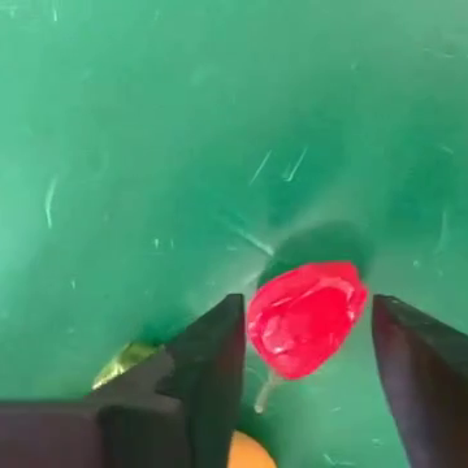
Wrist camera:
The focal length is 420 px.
The small red berry @ 304,319 lies at roughly 0.11 m from the camera.
